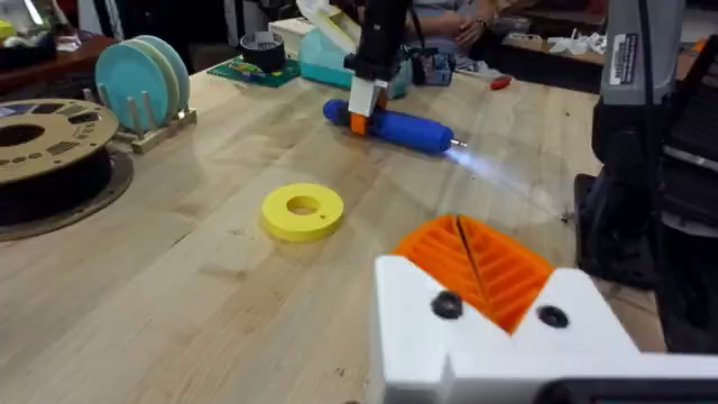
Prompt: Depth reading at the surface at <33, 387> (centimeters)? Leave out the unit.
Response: 28.7

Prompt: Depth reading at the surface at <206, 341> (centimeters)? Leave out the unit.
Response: 32.5

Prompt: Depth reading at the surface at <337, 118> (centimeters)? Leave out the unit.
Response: 63.6

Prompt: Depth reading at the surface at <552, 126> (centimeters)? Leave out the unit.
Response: 70.3

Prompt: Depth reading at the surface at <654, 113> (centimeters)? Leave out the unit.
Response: 36.4

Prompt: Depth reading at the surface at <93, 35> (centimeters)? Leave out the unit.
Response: 136.0

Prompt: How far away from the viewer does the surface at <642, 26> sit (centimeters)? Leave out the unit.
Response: 34.4

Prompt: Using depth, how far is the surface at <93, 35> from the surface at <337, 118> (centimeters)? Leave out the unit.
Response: 119.3

